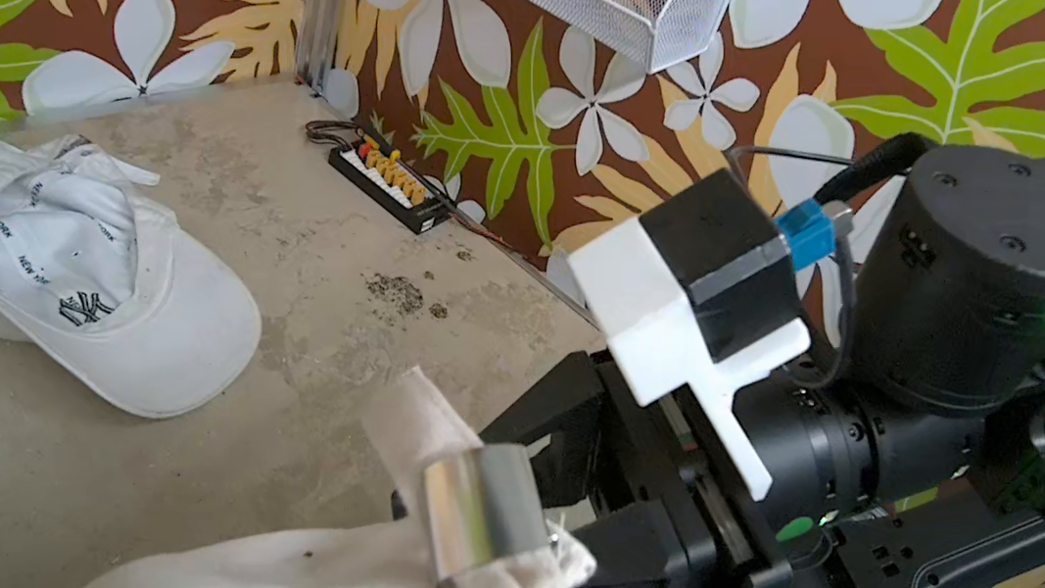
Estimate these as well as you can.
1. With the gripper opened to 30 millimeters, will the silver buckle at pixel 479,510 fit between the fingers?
Yes.
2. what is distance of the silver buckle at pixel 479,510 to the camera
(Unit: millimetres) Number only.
97
